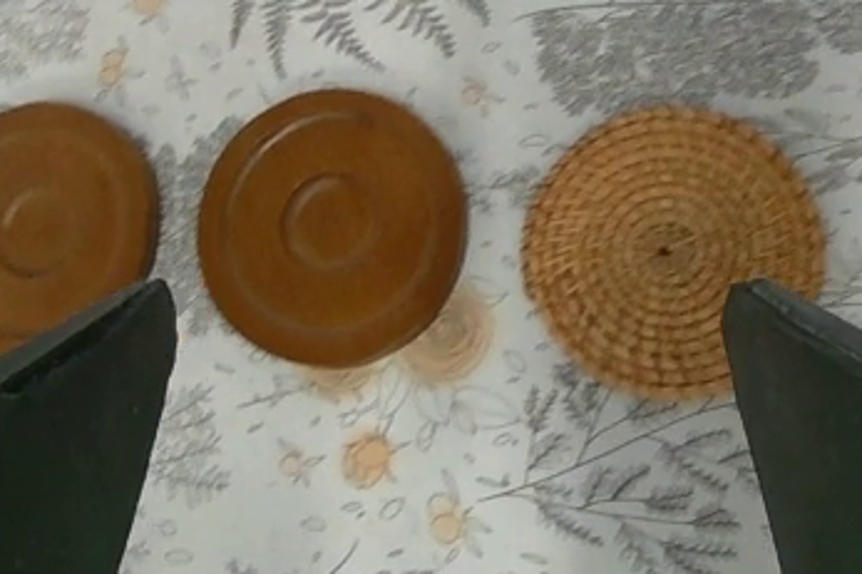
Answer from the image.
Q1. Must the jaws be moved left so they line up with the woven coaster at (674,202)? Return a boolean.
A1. false

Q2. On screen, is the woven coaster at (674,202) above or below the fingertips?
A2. Above.

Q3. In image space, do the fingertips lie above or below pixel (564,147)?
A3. Below.

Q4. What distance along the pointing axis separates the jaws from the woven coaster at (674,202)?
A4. Approx. 142 millimeters.

